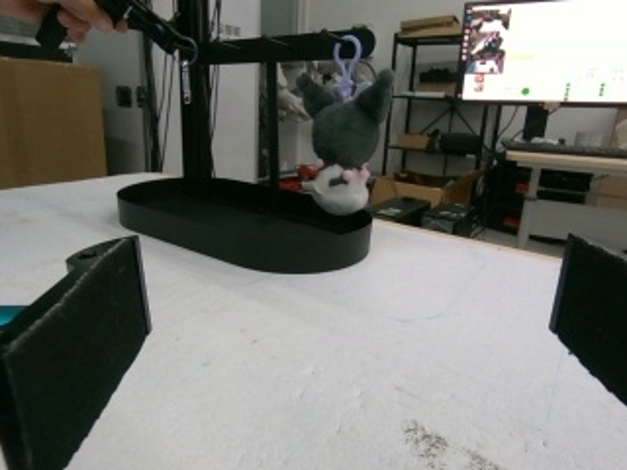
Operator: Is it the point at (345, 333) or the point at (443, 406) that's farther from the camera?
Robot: the point at (345, 333)
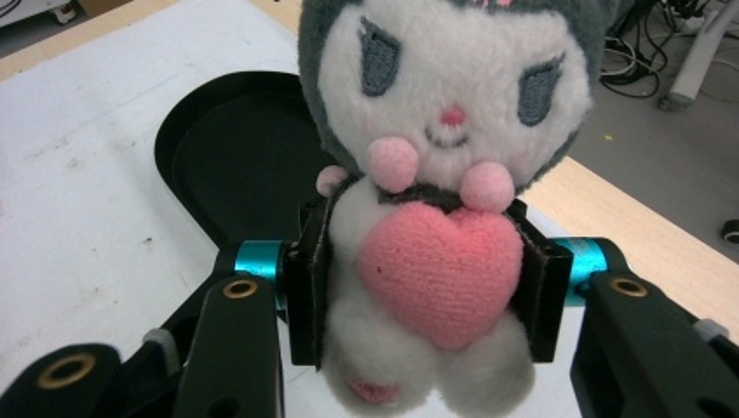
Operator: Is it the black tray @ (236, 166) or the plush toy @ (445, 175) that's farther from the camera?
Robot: the black tray
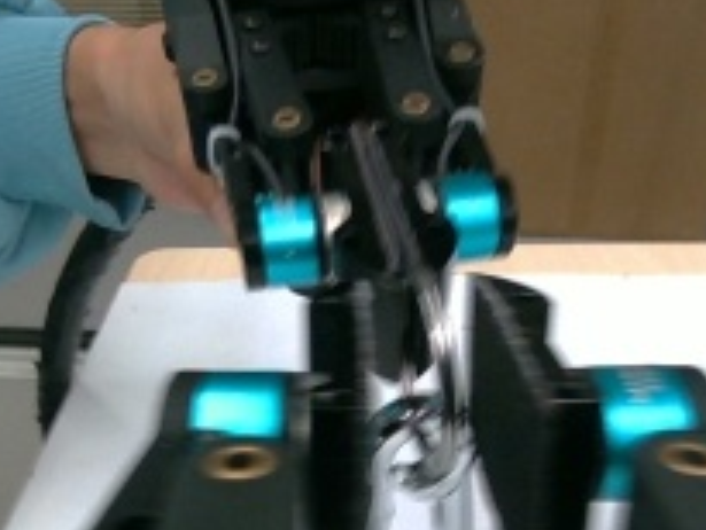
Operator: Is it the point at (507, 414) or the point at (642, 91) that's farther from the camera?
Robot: the point at (642, 91)
